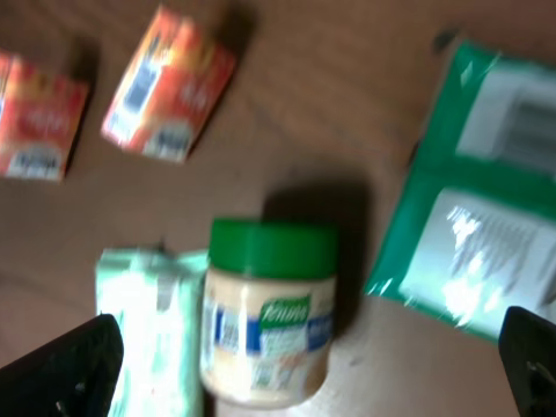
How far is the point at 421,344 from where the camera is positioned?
0.675 ft

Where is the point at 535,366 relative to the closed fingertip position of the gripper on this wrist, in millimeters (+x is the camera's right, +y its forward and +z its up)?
(48, -20, 1)

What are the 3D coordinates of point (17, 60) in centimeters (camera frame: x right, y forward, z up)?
(-16.0, 24.0, 9.1)

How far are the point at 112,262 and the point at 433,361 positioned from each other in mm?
214

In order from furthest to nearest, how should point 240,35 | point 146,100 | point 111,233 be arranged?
point 111,233 → point 240,35 → point 146,100

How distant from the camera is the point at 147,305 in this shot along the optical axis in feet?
0.804

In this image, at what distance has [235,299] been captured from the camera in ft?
0.564

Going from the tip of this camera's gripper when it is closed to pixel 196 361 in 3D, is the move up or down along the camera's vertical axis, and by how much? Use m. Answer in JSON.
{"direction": "down", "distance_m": 0.063}

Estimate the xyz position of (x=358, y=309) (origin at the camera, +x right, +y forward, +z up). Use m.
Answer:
(0.047, 0.218, -0.059)

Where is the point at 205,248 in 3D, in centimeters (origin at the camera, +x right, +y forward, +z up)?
(-4.8, 25.3, -2.7)

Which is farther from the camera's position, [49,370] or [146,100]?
[146,100]

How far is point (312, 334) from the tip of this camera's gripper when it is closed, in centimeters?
8.4

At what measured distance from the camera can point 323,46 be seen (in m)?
0.225

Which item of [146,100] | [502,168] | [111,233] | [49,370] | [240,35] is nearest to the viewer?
[49,370]

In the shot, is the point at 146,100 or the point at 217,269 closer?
the point at 217,269

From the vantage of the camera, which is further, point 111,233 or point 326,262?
point 111,233

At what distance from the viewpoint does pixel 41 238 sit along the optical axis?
0.305 metres

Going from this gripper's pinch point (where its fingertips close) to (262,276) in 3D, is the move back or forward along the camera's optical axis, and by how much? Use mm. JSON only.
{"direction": "forward", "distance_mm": 75}

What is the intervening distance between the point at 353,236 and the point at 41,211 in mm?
246

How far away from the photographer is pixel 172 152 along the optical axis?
0.784ft

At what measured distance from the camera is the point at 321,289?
0.581 ft

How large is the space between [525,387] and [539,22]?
0.191 metres

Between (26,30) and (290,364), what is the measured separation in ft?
1.074

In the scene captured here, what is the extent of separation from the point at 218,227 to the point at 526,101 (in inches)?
6.46

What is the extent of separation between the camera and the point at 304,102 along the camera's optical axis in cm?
23.0

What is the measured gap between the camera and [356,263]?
218 millimetres
